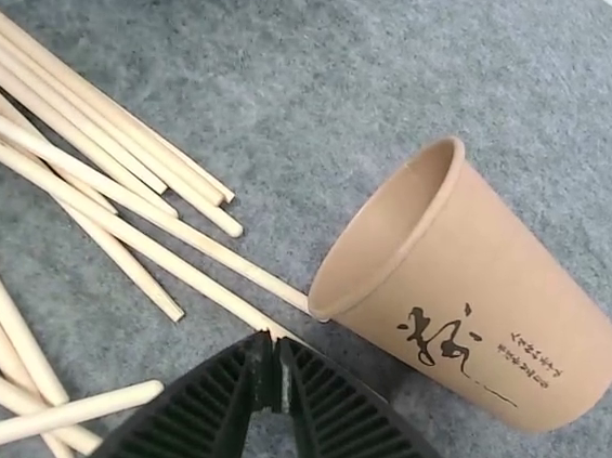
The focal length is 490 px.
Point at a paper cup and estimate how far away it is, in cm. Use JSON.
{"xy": [463, 305], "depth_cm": 12.3}
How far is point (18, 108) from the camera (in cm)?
14.9
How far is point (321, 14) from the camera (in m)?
0.19
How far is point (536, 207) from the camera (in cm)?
19.5
